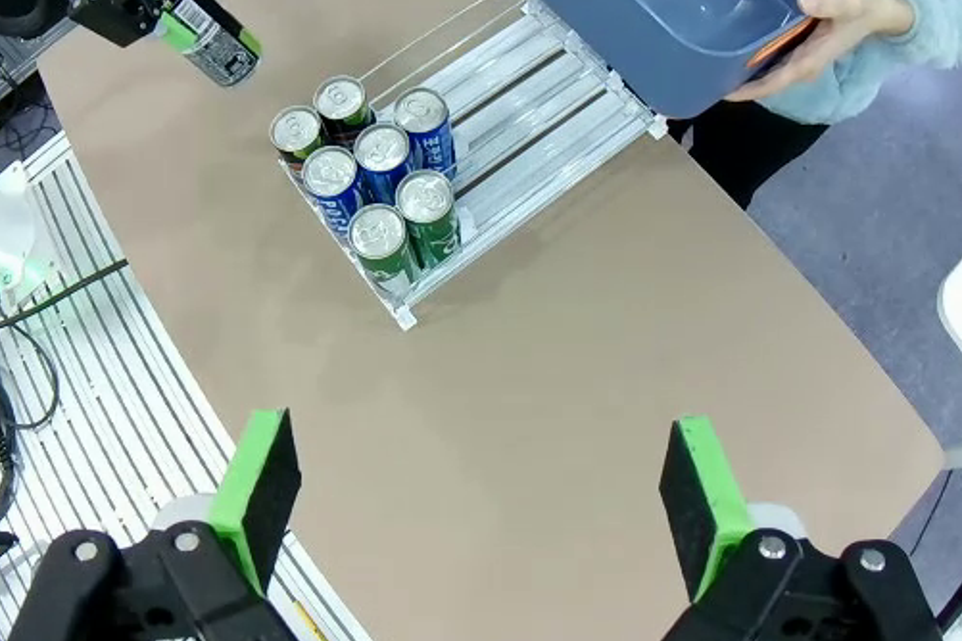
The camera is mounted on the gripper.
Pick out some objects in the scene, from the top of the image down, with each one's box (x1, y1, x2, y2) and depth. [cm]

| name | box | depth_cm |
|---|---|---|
| blue soda can | [394, 86, 457, 178] | 64.5 |
| blue soda can | [353, 123, 415, 205] | 63.0 |
| blue soda can | [301, 146, 365, 236] | 62.4 |

